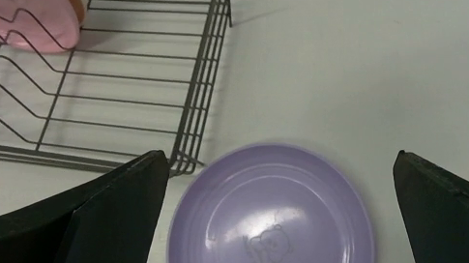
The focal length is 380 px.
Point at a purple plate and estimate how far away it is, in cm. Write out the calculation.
Location: (272, 249)
Edge pixels: (168, 242), (373, 242)
Size in the image = 373 − 168 = 205 px
Actual size ≈ 19.7 cm
Depth = focal length × actual size ÷ size in the image = 380 × 19.7 ÷ 205 = 36.5 cm
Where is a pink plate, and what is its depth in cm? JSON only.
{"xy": [20, 8], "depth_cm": 41.4}
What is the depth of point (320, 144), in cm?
40.4
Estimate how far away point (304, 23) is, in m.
0.456
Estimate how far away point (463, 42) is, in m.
0.421
